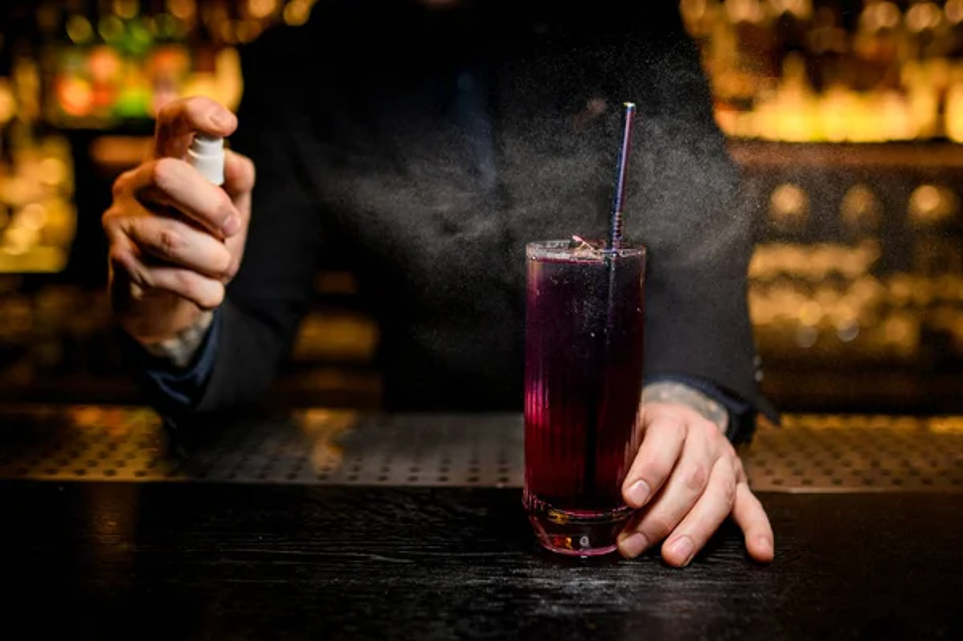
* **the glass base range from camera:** 76 cm
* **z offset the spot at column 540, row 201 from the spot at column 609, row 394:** 35 cm
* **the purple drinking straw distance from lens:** 75 cm
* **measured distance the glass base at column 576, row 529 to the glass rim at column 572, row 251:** 14 cm
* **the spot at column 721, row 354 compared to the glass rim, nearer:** the glass rim
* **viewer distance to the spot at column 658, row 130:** 104 cm
